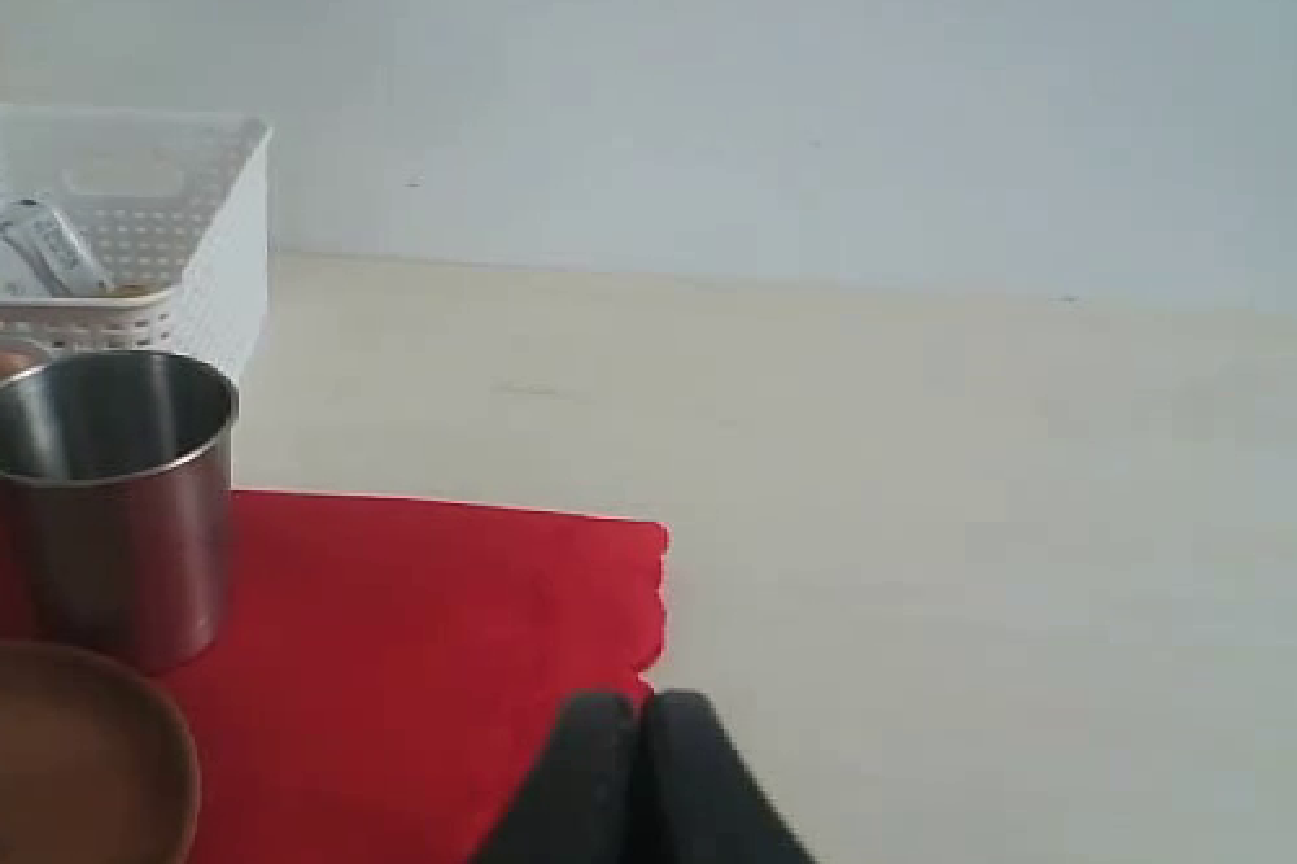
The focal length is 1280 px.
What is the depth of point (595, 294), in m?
0.679
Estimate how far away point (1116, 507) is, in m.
0.522
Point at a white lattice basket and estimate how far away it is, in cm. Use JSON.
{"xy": [162, 188], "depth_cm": 62.7}
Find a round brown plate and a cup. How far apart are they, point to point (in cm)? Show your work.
Round brown plate: at (1, 792), depth: about 34.7 cm
Cup: at (99, 447), depth: about 41.7 cm
Offset in the image plane: about 9.2 cm
Depth offset = 41.7 - 34.7 = 7.0 cm
Total distance = sqrt(offset in the image plane^2 + depth offset^2) = sqrt(9.2^2 + 7.0^2) = 11.6 cm
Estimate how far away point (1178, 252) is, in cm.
67.6
